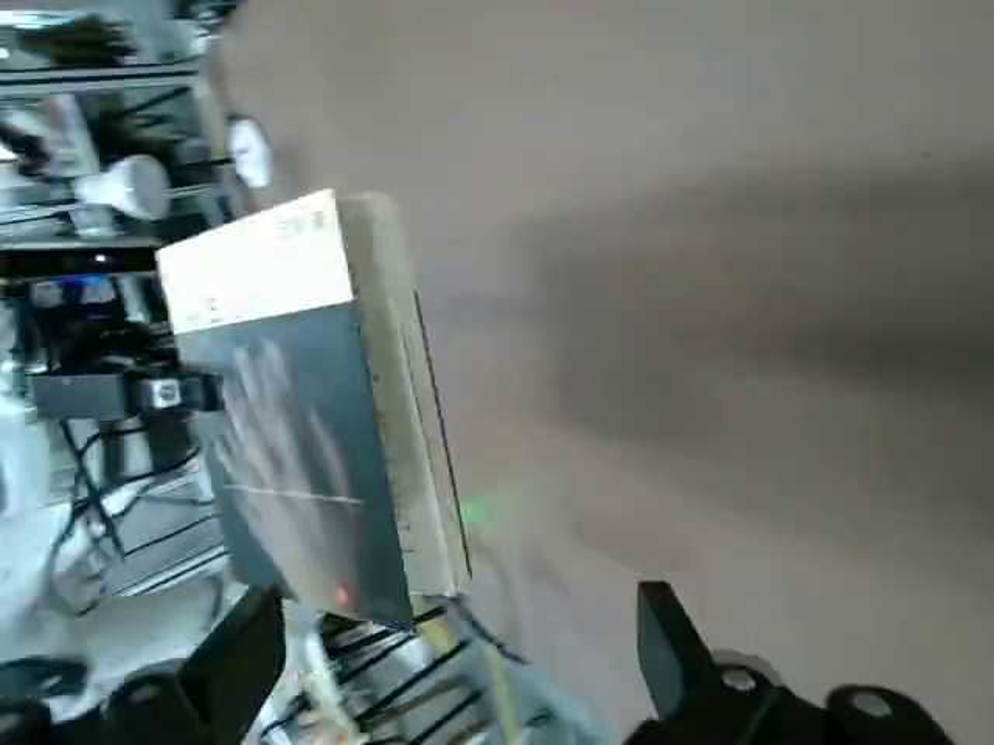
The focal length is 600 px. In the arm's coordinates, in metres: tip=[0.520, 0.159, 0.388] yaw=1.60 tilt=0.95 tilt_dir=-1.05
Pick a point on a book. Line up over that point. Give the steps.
Book: at (291, 301)
Where the gripper would land: (967, 268)
Gap right in the picture ≈ -0.207 m
Gap up in the picture ≈ 0.004 m
Picture right, in the arm's axes = (cos(yaw), sin(yaw)) = (cos(1.60), sin(1.60)) = (-0.029, 1.000)
Picture up, in the arm's axes = (-sin(yaw), cos(yaw)) = (-1.000, -0.029)
Move = gap right × picture right + gap up × picture up = -0.207 × (-0.029, 1.000) + 0.004 × (-1.000, -0.029) = (0.002, -0.207) m
Goal = tip + move = (0.520, 0.159) + (0.002, -0.207) = (0.522, -0.048) m
Distance to move = √(0.002² + (-0.207)²) = 0.207 m
Lined up to begin with (within 0.02 m)? 0.207 ≥ 0.02, so no
